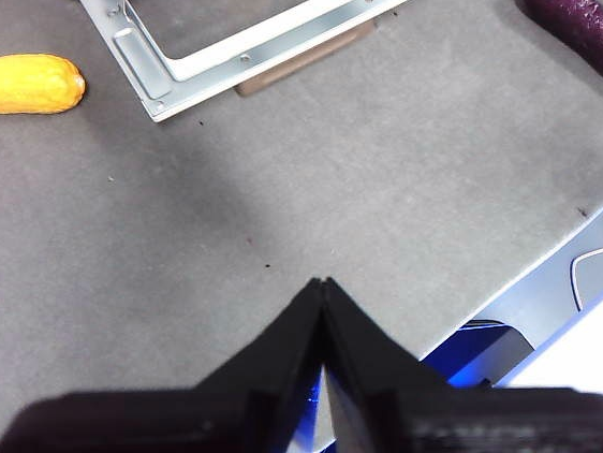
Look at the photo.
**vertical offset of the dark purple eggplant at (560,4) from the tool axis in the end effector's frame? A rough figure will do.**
up: 8 centimetres

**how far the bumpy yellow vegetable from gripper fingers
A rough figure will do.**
approx. 35 centimetres

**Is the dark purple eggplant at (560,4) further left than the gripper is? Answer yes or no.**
no

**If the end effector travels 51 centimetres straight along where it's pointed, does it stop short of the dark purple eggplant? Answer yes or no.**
no

